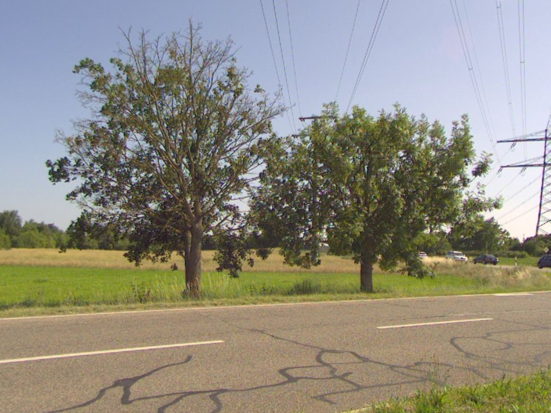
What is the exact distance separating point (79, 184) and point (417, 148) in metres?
9.91

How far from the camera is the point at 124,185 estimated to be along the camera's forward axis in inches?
569

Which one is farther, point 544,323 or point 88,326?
point 544,323

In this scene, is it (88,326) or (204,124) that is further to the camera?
(204,124)

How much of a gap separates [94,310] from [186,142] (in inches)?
231

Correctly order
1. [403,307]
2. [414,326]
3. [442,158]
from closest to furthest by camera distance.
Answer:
[414,326]
[403,307]
[442,158]

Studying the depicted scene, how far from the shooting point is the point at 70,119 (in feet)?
40.9

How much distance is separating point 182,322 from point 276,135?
29.7 feet

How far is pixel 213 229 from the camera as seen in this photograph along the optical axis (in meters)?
15.5

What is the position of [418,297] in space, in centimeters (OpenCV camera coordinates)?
(345, 214, 1371)

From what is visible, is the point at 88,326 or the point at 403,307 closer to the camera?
the point at 88,326

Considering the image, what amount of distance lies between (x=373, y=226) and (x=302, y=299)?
5.21 meters

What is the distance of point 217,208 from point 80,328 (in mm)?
7643

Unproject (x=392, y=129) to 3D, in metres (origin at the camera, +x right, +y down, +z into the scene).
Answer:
(3.35, -2.14, 16.51)

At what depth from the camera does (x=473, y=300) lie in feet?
44.6

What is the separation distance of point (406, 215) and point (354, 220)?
3.83 meters

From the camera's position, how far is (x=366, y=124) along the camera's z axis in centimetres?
1708

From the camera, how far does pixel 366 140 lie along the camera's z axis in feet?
57.5

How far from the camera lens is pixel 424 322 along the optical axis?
970 centimetres

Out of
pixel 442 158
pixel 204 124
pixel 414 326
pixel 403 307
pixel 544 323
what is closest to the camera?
pixel 414 326

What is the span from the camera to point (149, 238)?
52.6ft

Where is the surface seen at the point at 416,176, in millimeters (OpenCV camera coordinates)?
(4129, -840, 16881)

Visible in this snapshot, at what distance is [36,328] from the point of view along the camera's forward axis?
24.9 feet
